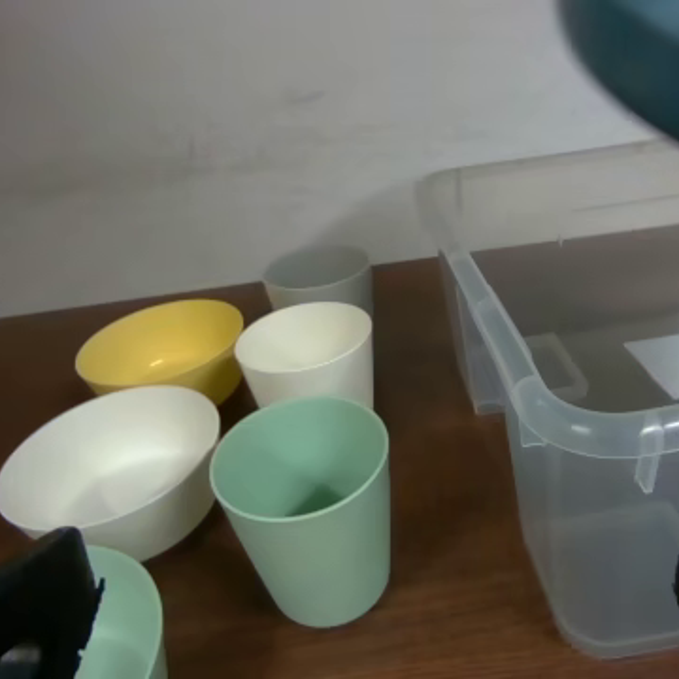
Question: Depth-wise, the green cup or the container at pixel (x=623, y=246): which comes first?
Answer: green cup

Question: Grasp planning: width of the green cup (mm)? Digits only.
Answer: 63

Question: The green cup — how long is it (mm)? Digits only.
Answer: 97

